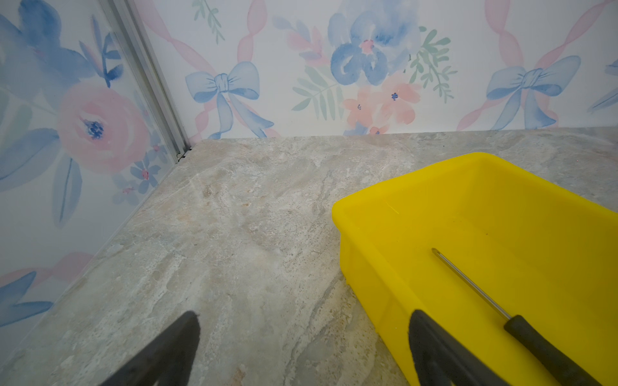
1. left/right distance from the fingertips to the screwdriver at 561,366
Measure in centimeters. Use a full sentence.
The left/right gap between the gripper fingers and the screwdriver at 561,366 measures 16.5 cm to the right.
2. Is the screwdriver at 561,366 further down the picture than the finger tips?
Yes.
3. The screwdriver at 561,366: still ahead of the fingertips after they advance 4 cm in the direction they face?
no
